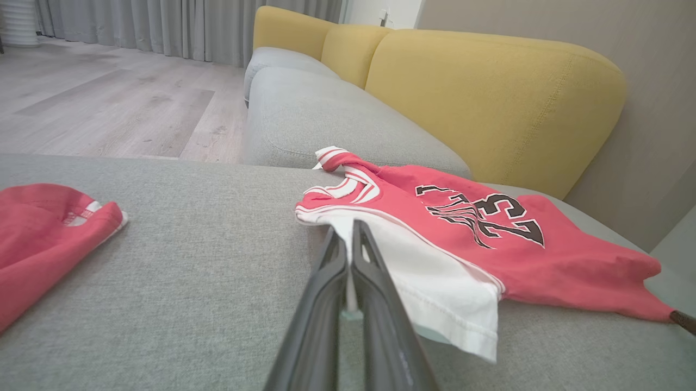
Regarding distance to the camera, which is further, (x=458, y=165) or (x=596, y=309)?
(x=458, y=165)

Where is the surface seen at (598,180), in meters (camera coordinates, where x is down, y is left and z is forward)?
(-0.080, -0.718, 0.733)

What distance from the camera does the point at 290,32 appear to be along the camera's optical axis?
227.7 cm

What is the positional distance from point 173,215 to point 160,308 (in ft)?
0.308

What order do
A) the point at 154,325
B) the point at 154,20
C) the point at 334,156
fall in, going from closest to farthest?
the point at 154,325
the point at 334,156
the point at 154,20

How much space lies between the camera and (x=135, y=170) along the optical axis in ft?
0.924

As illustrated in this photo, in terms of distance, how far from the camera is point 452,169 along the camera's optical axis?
0.664 m

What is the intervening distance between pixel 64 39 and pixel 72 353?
12.802ft

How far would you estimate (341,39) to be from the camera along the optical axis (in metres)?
1.901

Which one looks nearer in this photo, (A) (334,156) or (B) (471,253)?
(B) (471,253)

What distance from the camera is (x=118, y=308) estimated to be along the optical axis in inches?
5.68

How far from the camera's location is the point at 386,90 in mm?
1274

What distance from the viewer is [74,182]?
0.234 m

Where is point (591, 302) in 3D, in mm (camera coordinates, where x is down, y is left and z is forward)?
(86, -222, 233)

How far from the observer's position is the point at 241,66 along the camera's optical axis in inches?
119.85

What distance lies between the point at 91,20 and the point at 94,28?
0.219ft

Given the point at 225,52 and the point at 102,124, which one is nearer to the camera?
the point at 102,124

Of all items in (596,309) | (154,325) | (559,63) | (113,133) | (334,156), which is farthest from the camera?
(113,133)

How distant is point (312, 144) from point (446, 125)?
523 mm

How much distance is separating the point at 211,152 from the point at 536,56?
3.841ft

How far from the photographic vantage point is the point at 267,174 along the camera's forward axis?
33.5 centimetres

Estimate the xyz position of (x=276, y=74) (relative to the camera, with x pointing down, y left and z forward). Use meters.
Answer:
(-0.557, 0.297, 1.100)

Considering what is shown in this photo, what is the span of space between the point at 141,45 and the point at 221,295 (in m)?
3.682
